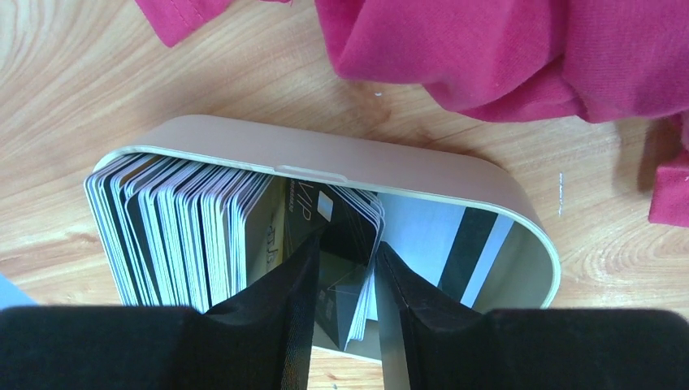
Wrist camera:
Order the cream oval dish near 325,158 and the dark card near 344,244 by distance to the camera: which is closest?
the cream oval dish
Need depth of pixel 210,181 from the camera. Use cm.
12.1 centimetres
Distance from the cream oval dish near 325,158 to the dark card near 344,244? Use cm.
4.3 centimetres
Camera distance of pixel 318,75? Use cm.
14.4 centimetres
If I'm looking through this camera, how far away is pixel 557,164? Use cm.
14.7 centimetres
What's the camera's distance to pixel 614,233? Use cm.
16.0 centimetres
